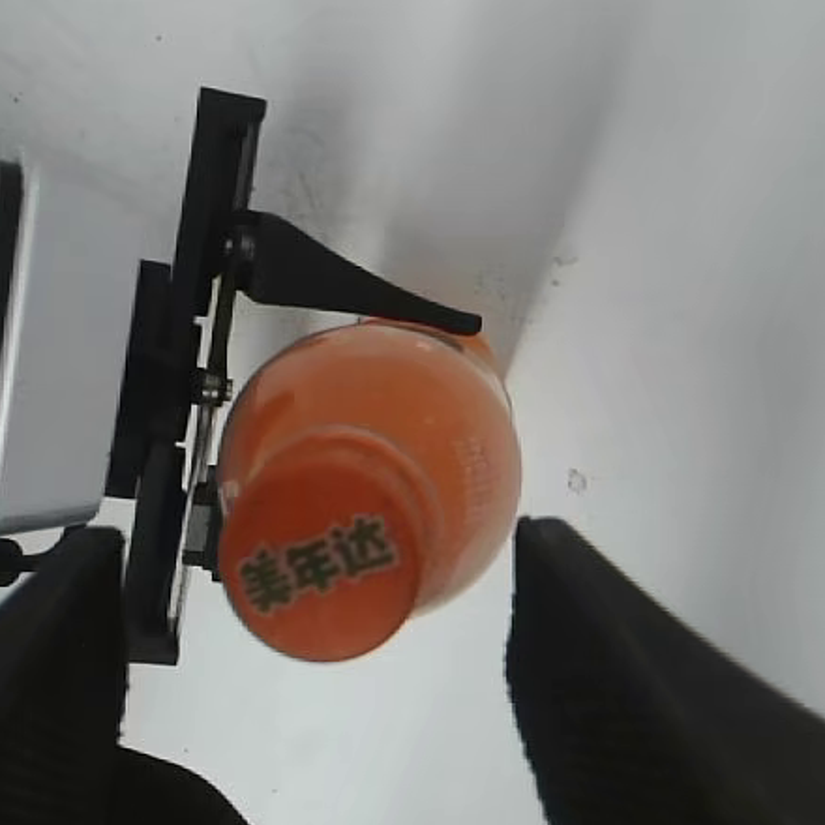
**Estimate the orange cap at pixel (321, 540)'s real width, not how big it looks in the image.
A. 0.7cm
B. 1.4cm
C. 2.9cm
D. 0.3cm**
C. 2.9cm

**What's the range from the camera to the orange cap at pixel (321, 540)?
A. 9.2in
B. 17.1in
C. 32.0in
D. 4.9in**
D. 4.9in

